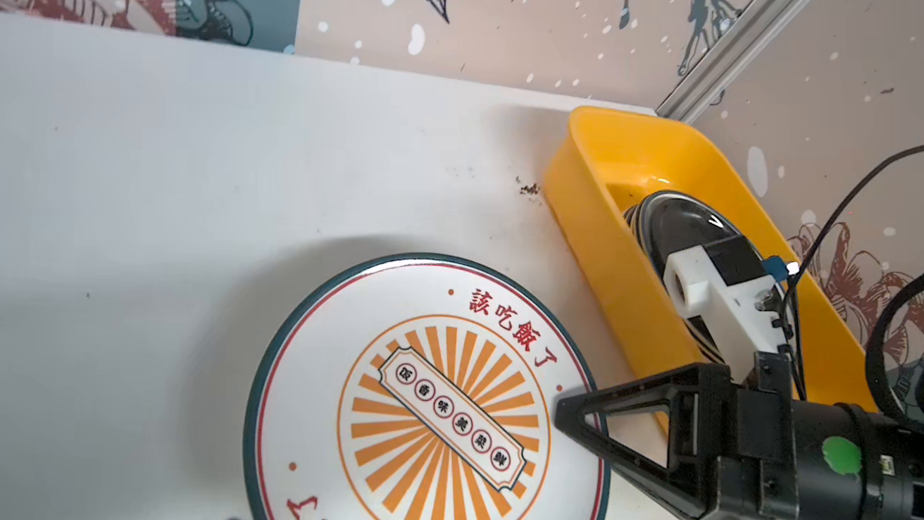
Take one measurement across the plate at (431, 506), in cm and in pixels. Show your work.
Physical size ≈ 15.7 cm
Edge pixels: (247, 486), (563, 435)
Size in the image = √((563 - 247)² + (486 - 435)²) = 320 px
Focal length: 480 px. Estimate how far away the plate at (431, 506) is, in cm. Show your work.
Depth = focal length × physical size / size in the image = 480 × 15.7 / 320 = 23.6 cm
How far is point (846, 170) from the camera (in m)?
0.576
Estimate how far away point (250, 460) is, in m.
0.198
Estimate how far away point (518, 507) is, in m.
0.237
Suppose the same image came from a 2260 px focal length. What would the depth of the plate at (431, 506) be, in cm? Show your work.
Depth = focal length × physical size / size in the image = 2260 × 15.7 / 320 = 110.9 cm
